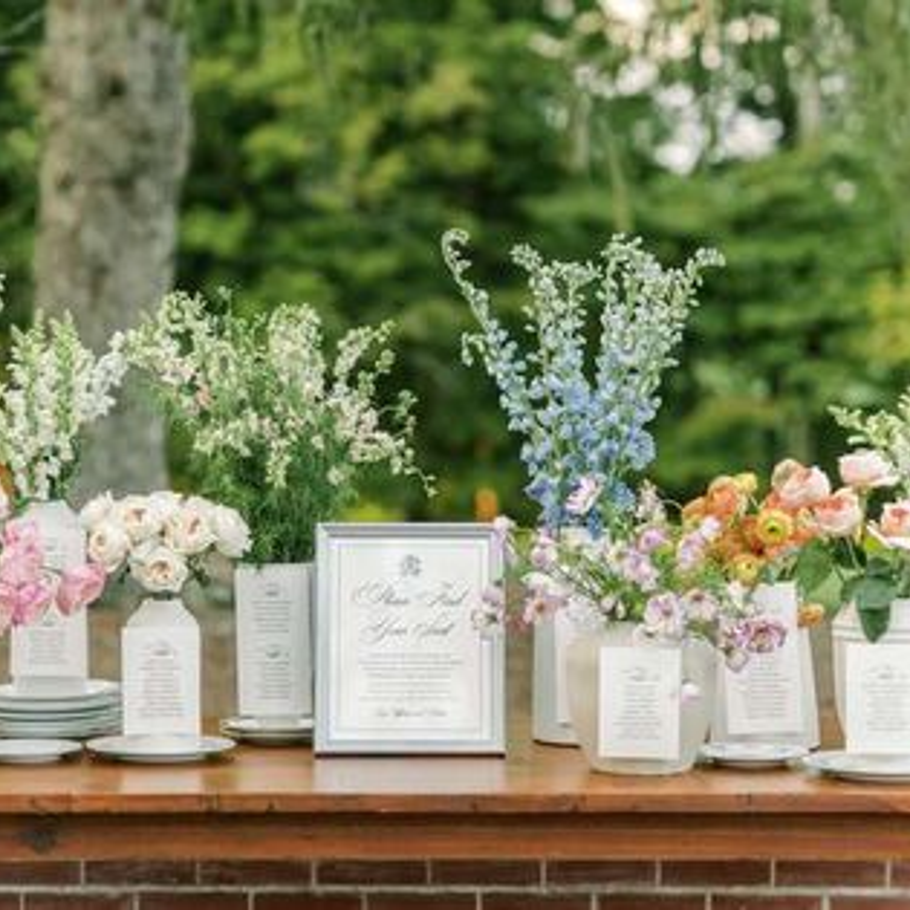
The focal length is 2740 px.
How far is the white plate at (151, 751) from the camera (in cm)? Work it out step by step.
Opposite edges: (86, 749), (234, 749)
Physical size ≈ 17.1 cm
Size in pixels = 234 − 86 = 148 px
Depth = focal length × physical size / size in pixels = 2740 × 17.1 / 148 = 316.6 cm
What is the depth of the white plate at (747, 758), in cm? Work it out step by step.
Opposite edges: (699, 754), (807, 753)
Physical size ≈ 12.4 cm
Size in pixels = √((807 − 699)² + (754 − 753)²) = 108 px
Depth = focal length × physical size / size in pixels = 2740 × 12.4 / 108 = 314.6 cm
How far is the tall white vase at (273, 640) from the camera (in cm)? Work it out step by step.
Opposite edges: (273, 564), (273, 718)
Physical size ≈ 18.5 cm
Size in pixels = 718 − 564 = 154 px
Depth = focal length × physical size / size in pixels = 2740 × 18.5 / 154 = 329.2 cm
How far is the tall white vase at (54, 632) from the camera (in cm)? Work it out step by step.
Opposite edges: (50, 500), (50, 680)
Physical size ≈ 21.7 cm
Size in pixels = 680 − 500 = 180 px
Depth = focal length × physical size / size in pixels = 2740 × 21.7 / 180 = 330.3 cm
